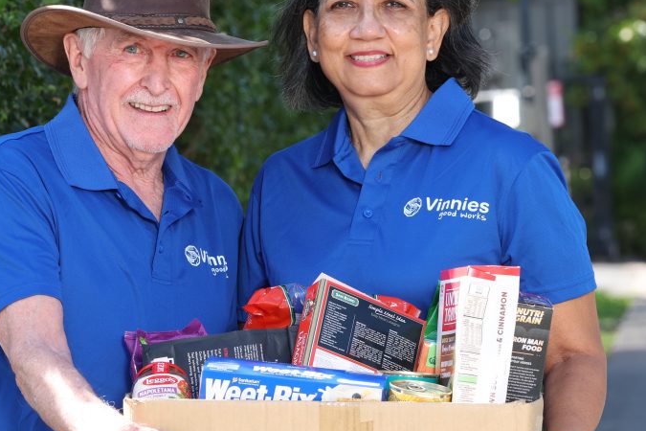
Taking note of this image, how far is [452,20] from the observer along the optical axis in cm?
349

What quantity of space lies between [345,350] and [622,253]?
2656cm

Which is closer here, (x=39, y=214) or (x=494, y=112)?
(x=39, y=214)

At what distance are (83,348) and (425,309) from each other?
700 millimetres

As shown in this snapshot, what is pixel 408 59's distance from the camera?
336cm

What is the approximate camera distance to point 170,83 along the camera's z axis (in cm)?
317

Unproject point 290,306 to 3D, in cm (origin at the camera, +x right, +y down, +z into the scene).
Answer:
(-7, 18, 306)

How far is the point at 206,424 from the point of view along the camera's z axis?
252 centimetres

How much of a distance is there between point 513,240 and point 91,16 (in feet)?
3.17

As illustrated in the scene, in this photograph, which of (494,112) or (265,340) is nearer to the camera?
(265,340)

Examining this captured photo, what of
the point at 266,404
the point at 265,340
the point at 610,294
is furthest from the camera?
the point at 610,294

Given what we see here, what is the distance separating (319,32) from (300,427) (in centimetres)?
119

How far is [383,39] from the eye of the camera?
3.33 metres

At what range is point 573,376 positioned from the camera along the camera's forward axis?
3.12 m

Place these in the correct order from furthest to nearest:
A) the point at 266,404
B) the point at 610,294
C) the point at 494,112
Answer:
the point at 610,294, the point at 494,112, the point at 266,404

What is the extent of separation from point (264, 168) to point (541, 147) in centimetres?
68

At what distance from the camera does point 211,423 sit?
252cm

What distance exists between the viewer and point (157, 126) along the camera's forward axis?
3.13m

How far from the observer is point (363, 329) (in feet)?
9.37

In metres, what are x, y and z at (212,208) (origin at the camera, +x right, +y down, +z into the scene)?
(-0.24, -0.02, 3.33)

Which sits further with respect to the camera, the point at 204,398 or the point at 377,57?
the point at 377,57

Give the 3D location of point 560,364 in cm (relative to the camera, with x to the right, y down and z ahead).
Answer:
(49, 31, 316)

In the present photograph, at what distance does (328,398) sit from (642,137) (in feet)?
87.4
